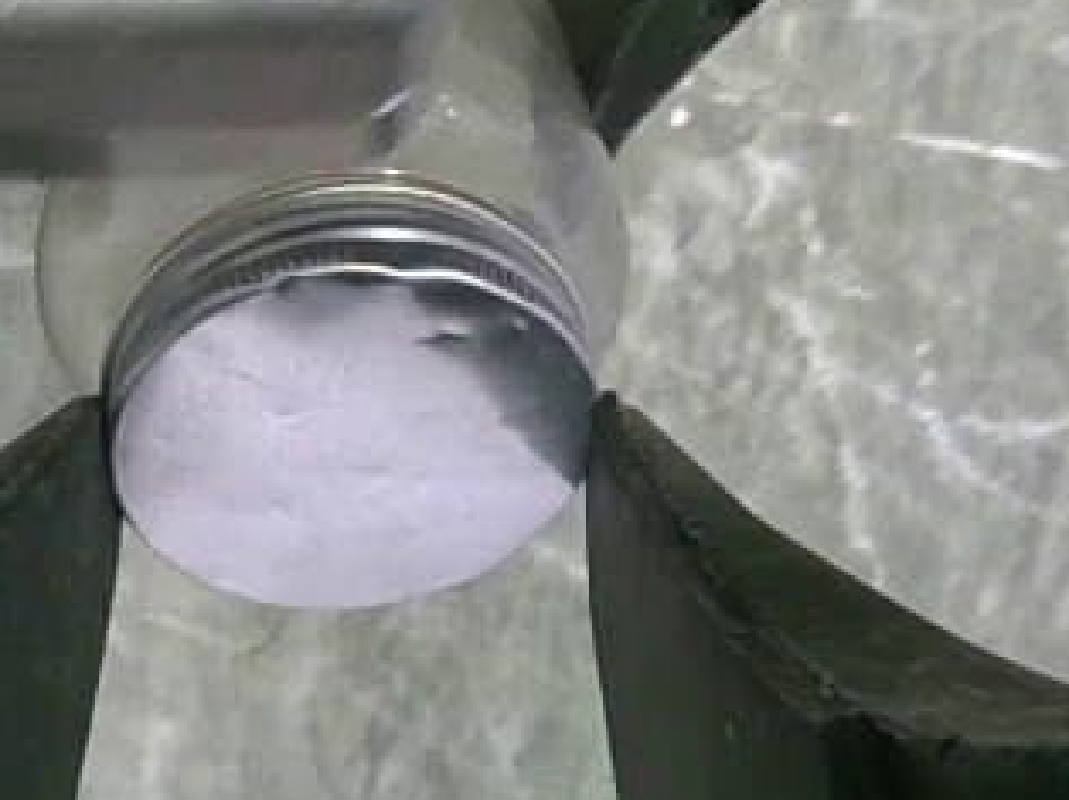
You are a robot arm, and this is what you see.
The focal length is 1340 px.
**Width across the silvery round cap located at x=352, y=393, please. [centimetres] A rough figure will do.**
5 cm or so.

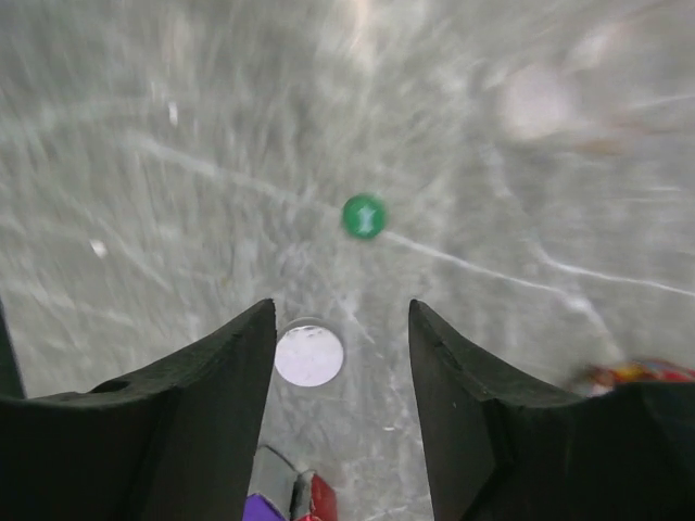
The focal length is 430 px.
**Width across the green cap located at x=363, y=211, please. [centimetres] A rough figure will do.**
3 cm or so.

